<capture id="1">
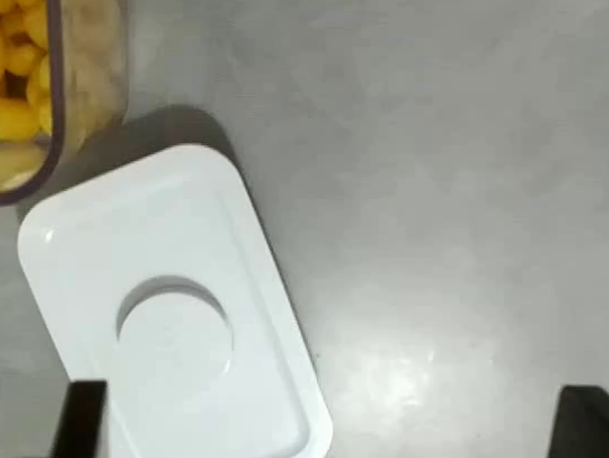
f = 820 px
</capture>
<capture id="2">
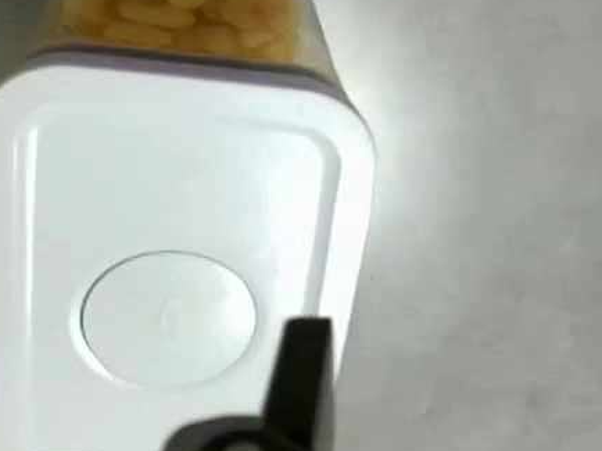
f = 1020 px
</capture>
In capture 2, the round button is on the left.
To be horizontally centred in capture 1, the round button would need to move right.
